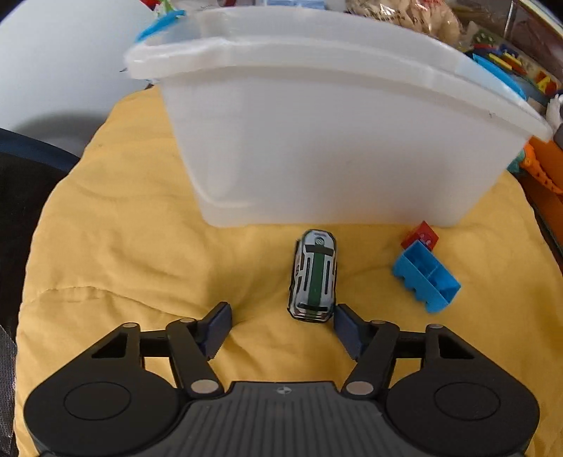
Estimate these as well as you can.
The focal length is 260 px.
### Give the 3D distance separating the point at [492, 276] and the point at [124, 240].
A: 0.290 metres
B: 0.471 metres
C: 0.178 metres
A

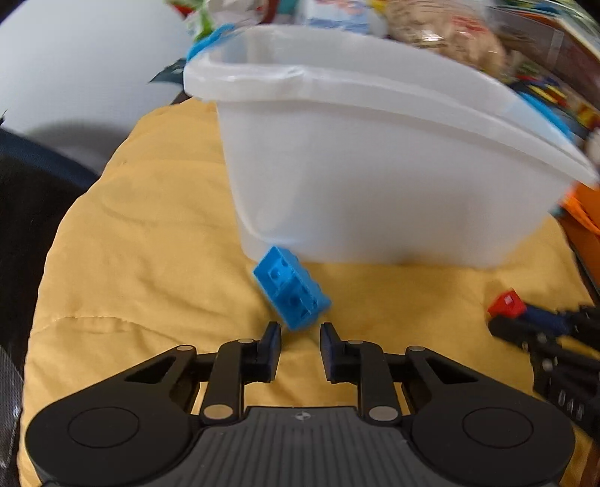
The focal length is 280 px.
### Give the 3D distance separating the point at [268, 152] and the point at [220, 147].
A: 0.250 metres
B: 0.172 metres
B

